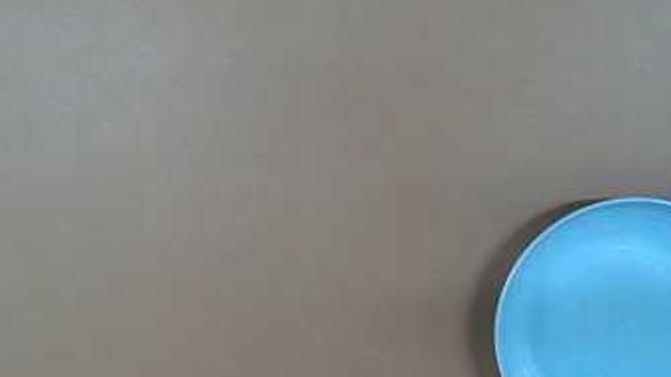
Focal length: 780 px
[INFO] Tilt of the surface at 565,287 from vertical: 86 deg
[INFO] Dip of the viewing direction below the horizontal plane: 86 deg
